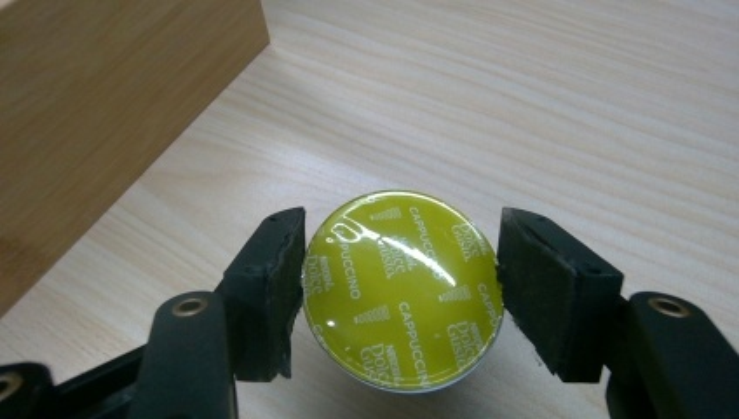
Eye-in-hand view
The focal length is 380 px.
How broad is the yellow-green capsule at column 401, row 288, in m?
0.044 meters.
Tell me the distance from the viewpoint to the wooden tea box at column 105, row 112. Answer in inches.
5.3 inches.
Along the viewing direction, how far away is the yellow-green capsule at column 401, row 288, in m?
0.082 meters.
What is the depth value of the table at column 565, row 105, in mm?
182 millimeters.
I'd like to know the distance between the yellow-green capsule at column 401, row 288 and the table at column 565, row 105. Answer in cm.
14.9 centimeters.
